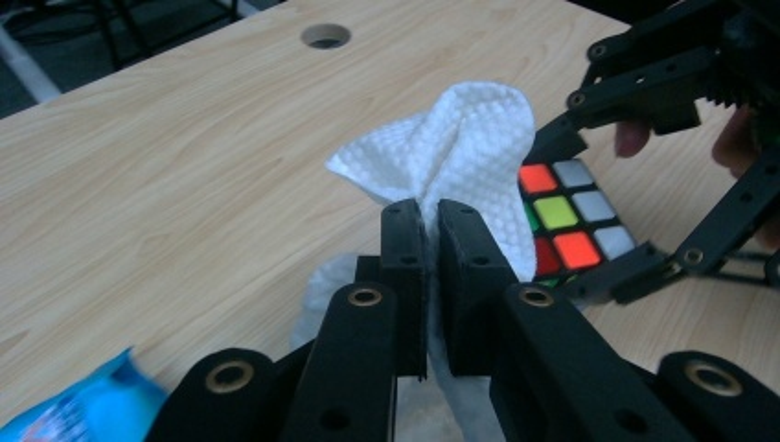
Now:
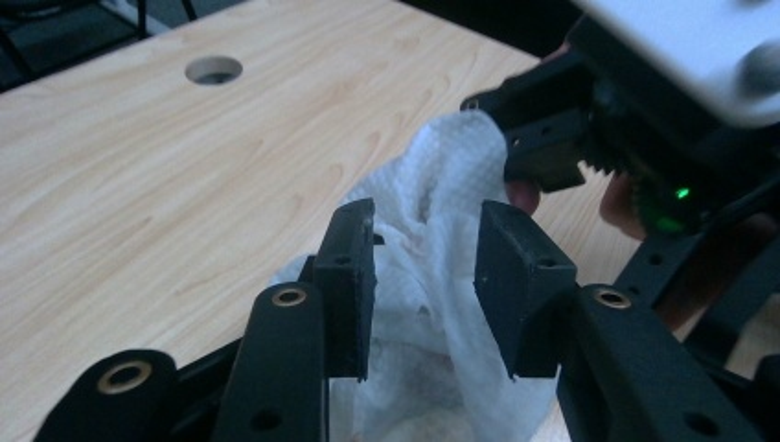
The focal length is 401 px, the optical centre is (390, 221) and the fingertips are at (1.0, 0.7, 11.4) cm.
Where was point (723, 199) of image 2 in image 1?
out of view
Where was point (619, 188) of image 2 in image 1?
[736, 126]
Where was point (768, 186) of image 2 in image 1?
out of view
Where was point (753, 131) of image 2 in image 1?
out of view
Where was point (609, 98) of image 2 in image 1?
[738, 33]
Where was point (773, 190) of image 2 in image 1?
out of view
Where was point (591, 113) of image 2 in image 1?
[717, 49]
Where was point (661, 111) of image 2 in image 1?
out of view
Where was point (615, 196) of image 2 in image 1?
[731, 134]
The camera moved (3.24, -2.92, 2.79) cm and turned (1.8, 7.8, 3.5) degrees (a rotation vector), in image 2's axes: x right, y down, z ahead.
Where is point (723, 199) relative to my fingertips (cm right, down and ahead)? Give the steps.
Match in image 1: out of view, so can't triangulate
Estimated depth ≈ 10.2 cm
Right of the camera = (x − centre x) × depth / focal length = (723 − 390) × 10.2 / 401 = 8.5 cm
Down from the camera = (y − centre y) × depth / focal length = (199 − 221) × 10.2 / 401 = -0.6 cm
Offset = (right, down, depth) − fingertips = (8.5, -0.6, 10.2) − (1.0, 0.7, 11.4) = (7.5, -1.3, -1.2) cm
Would closing now pinch that exact spot? no
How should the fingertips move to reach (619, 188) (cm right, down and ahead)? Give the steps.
Match in image 1: (736, 126)
Lens distortion: small
With the camera's turn undone = (736, 126) rotated by (-1.8, -7.8, -3.5) degrees = (643, 130)
Parallax in y = 130 − 188 = -58 px
Pixels from centre = 130 − 221 = -91 px
Depth = (focal length × move down − pixels from centre × move ahead) / parallax = (401 × (-2.92) − (-91) × 2.79) / (-58) = (-1170.92 − (-253.89)) / (-58) = -917.03 / (-58) = 15.8 cm
Right of the camera = (x − centre x) × depth / focal length = (619 − 390) × 15.8 / 401 = 9.0 cm
Down from the camera = (y − centre y) × depth / focal length = (188 − 221) × 15.8 / 401 = -1.3 cm
Offset = (right, down, depth) − fingertips = (9.0, -1.3, 15.8) − (1.0, 0.7, 11.4) = (8.0, -2.0, 4.4) cm
Would closing now pinch that exact spot? no
